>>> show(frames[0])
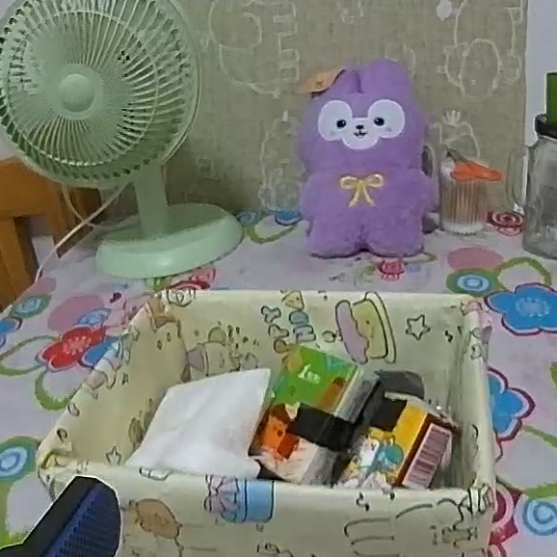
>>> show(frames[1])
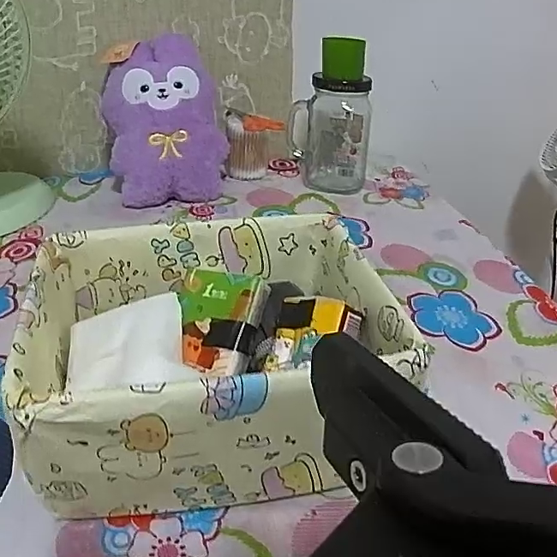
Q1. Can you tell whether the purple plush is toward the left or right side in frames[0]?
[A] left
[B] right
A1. B

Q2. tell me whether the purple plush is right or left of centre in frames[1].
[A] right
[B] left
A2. B

